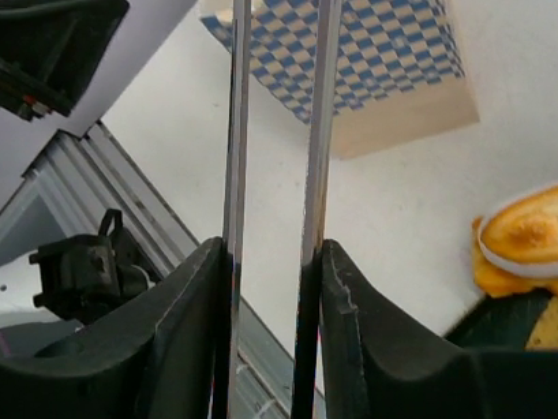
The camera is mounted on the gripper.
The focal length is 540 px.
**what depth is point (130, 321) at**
I'd estimate 8.8cm.

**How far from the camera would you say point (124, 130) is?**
Roughly 76.4cm.

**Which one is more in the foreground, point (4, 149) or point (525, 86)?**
Point (525, 86) is closest.

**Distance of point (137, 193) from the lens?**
Somewhere near 72.7cm.

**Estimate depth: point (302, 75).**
Somewhere near 41.6cm.

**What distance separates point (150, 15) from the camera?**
Close to 77.5cm.

